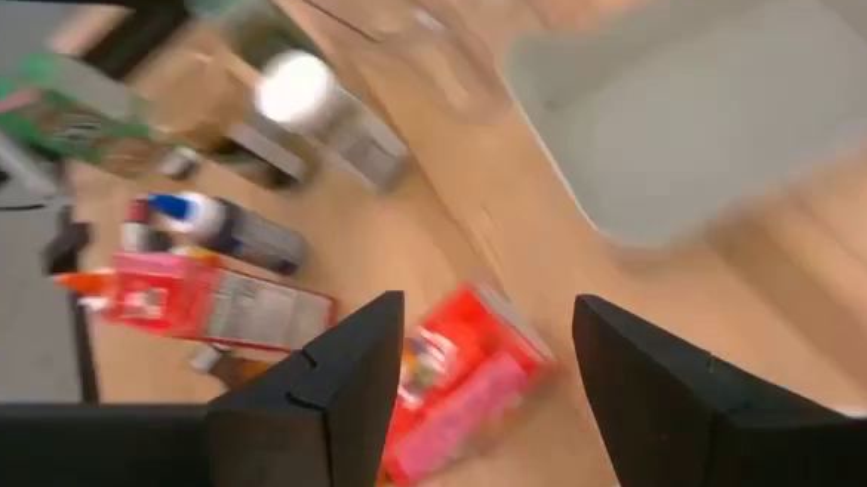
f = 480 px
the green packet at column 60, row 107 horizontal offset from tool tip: 0.326 m left
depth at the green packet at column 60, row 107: 0.381 m
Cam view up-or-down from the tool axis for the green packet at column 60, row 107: up
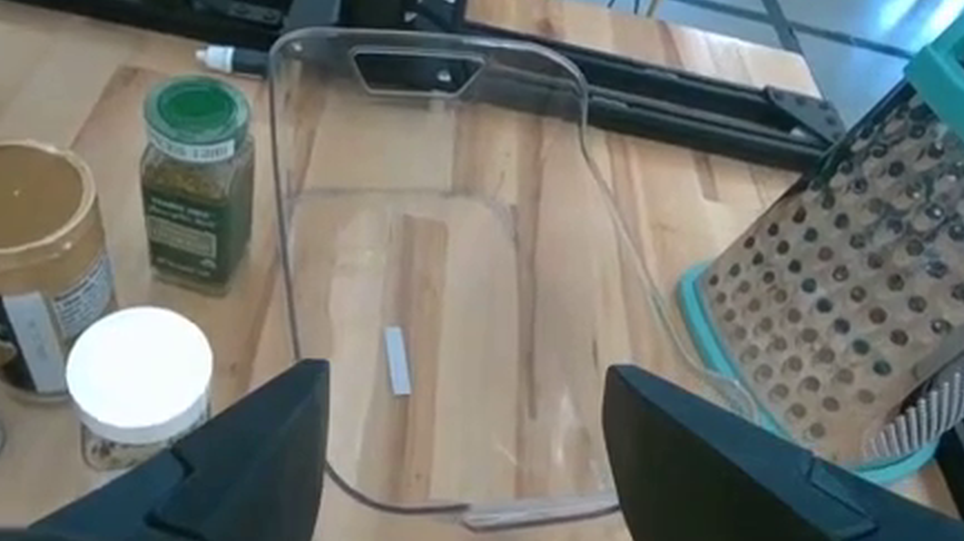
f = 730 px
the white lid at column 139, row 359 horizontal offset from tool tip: 0.100 m left
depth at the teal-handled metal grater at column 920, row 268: 0.315 m
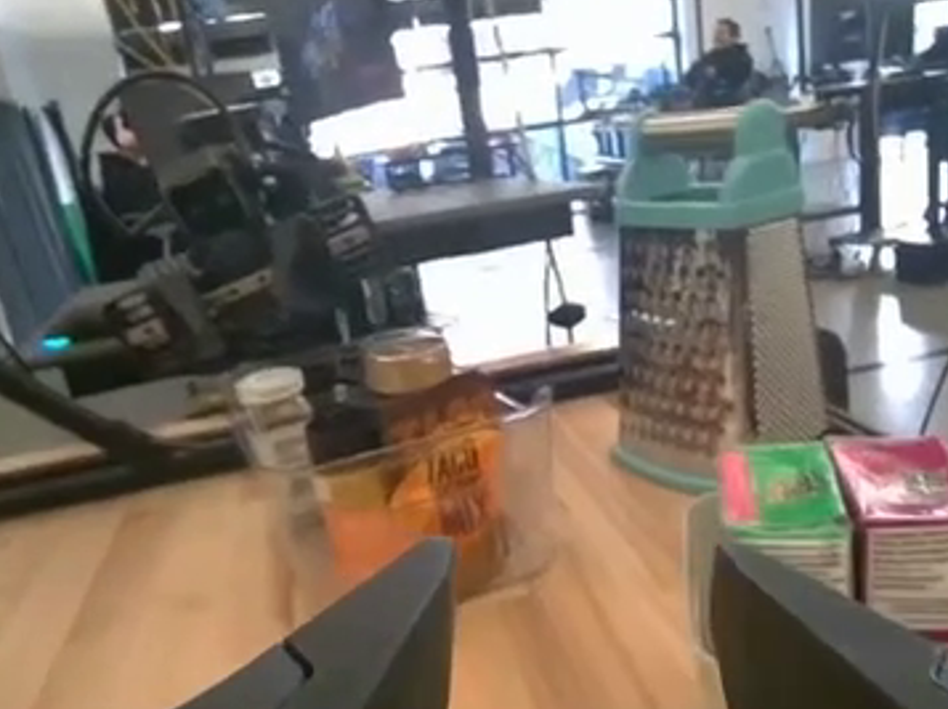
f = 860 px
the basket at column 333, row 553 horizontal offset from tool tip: 0.115 m left
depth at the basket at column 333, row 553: 0.480 m
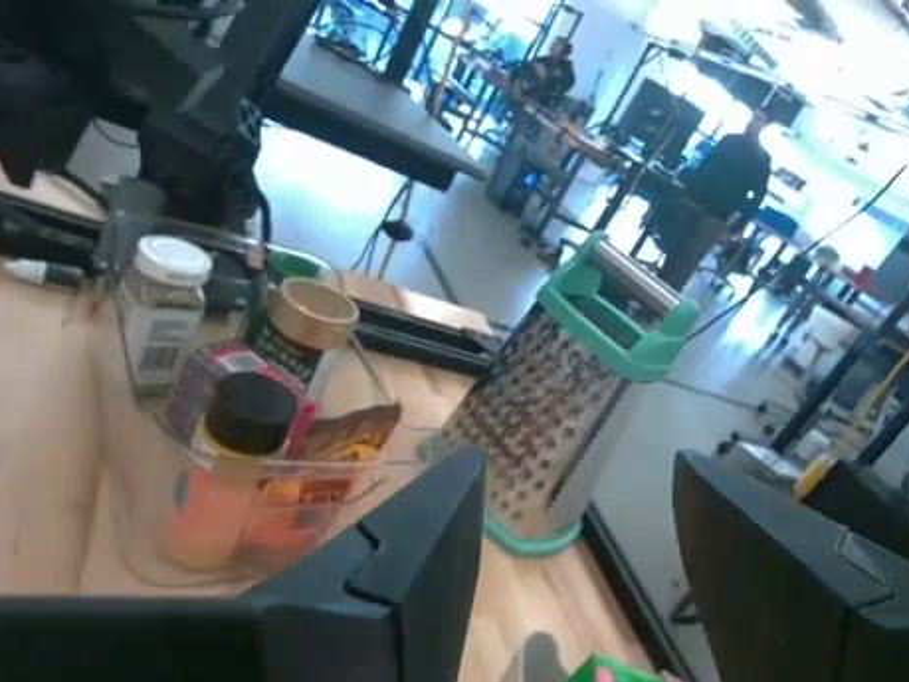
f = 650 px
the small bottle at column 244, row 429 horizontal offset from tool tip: 0.158 m left
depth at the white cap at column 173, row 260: 0.420 m
